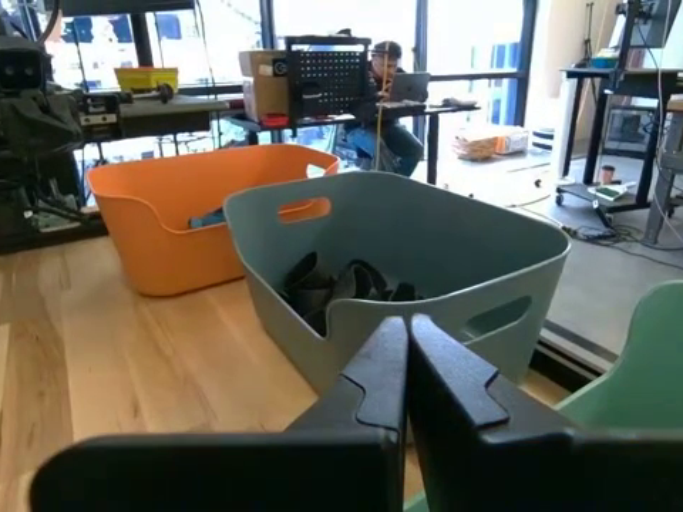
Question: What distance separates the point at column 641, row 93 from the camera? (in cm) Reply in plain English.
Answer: The distance between the lens and the point at column 641, row 93 is 276.5 cm.

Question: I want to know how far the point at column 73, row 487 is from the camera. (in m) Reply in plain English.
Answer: Seen from the camera, the point at column 73, row 487 lies at a depth of 0.036 m.

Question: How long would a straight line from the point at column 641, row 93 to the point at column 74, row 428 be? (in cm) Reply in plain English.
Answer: The distance from the point at column 641, row 93 to the point at column 74, row 428 is 338.2 cm.

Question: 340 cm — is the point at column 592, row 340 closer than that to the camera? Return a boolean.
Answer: True

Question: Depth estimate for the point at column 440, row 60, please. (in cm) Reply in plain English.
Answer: The camera is separated from the point at column 440, row 60 by 422.4 cm.

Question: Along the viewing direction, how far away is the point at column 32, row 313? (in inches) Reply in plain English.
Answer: The point at column 32, row 313 has a depth from the camera of 19.2 in.

